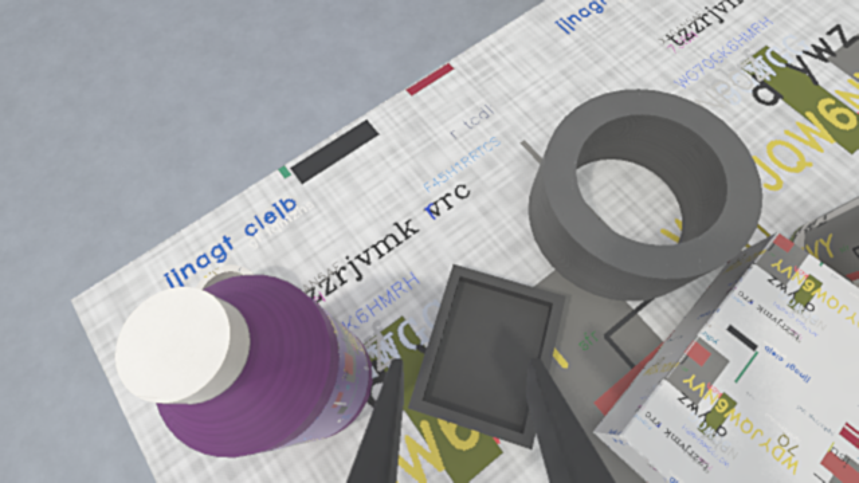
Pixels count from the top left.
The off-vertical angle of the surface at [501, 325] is 90°.
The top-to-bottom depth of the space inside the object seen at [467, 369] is 1.0 cm.
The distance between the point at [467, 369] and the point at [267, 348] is 13.3 cm.
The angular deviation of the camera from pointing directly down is 20°.
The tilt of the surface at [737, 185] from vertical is 90°.
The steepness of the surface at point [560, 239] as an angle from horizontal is 90°.
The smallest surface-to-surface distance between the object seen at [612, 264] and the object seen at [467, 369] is 1.4 cm.
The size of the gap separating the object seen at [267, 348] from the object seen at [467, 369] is 2.3 cm.
